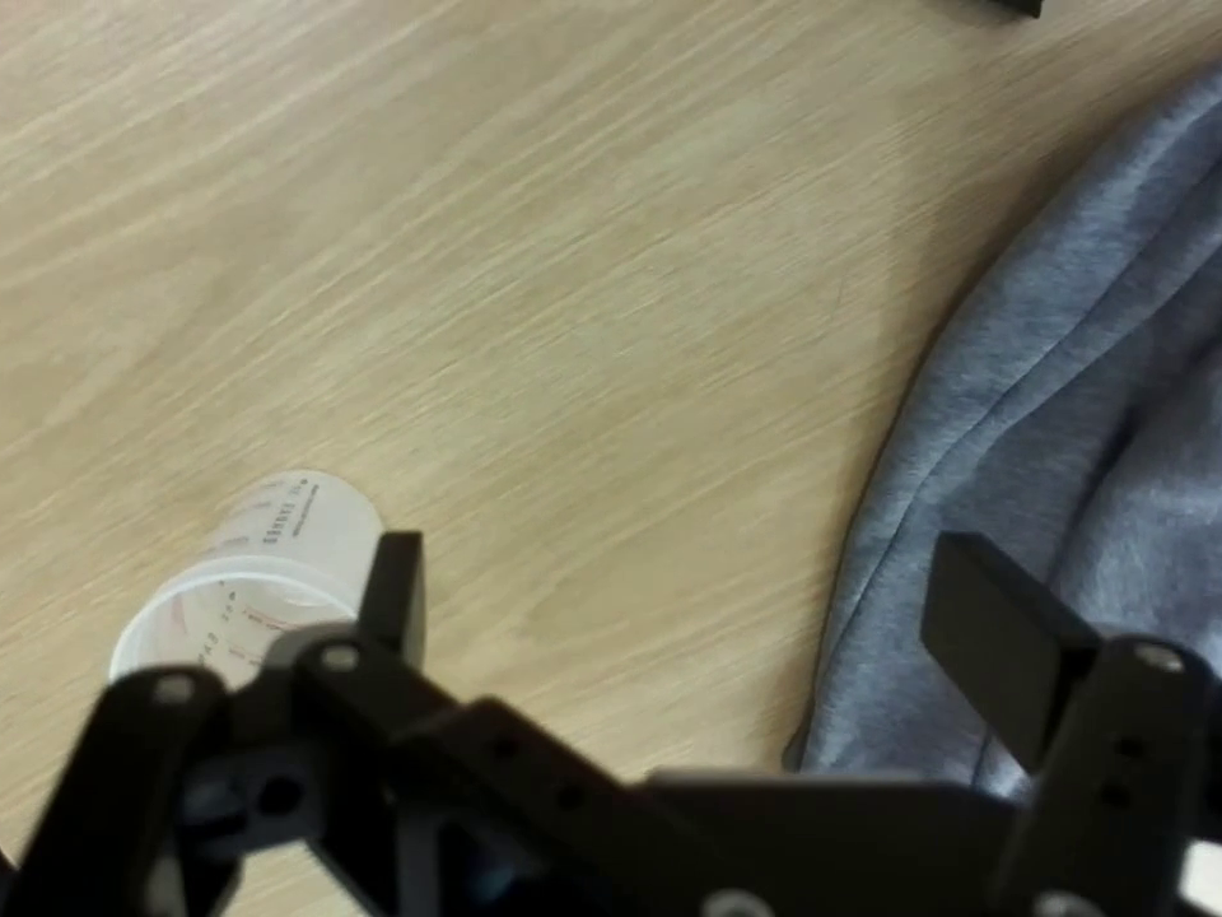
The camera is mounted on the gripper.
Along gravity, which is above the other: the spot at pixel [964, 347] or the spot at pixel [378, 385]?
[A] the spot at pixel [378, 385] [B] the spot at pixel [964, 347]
B

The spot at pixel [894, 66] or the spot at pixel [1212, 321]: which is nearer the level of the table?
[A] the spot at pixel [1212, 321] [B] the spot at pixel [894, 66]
B

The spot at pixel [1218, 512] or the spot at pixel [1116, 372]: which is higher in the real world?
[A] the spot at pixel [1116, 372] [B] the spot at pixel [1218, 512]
B

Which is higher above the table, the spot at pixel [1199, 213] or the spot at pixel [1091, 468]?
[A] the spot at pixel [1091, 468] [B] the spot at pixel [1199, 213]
B

